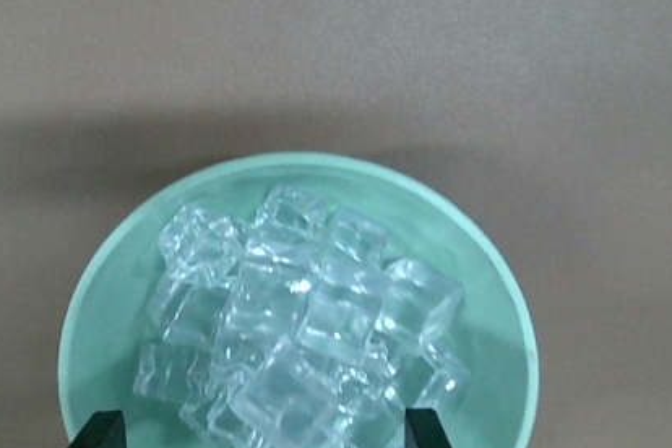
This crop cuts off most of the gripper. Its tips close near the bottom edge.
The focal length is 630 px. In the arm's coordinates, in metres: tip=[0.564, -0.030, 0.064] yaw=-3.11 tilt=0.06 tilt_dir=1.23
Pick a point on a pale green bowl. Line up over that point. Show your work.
Pale green bowl: pixel (107, 299)
Spot straight below the gripper: (274, 365)
Gap right in the image ≈ -0.047 m
Gap up in the image ≈ 0.029 m
Image right, in the arm's axes = (cos(yaw), sin(yaw)) = (cos(-3.11), sin(-3.11)) = (-1.000, -0.032)
Image up, in the arm's axes = (-sin(yaw), cos(yaw)) = (0.032, -1.000)
Move = gap right × image right + gap up × image up = -0.047 × (-1.000, -0.032) + 0.029 × (0.032, -1.000) = (0.048, -0.027) m
New position = tip + move = (0.564, -0.030) + (0.048, -0.027) = (0.612, -0.057) m
Length of the move = √(0.048² + (-0.027)²) = 0.055 m
Already lined up (within 0.02 m)? 0.055 ≥ 0.02, so no
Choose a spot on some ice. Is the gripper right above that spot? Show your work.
Ice: pixel (304, 331)
Spot straight below the gripper: (274, 365)
Gap right in the image ≈ 0.010 m
Gap up in the image ≈ 0.011 m
Image right, in the arm's axes = (cos(yaw), sin(yaw)) = (cos(-3.11), sin(-3.11)) = (-1.000, -0.032)
Image up, in the arm's axes = (-sin(yaw), cos(yaw)) = (0.032, -1.000)
Move = gap right × image right + gap up × image up = 0.010 × (-1.000, -0.032) + 0.011 × (0.032, -1.000) = (-0.010, -0.011) m
New position = tip + move = (0.564, -0.030) + (-0.010, -0.011) = (0.554, -0.041) m
Length of the move = √((-0.010)² + (-0.011)²) = 0.015 m
Lined up (within 0.02 m)? 0.015 < 0.02, so yes
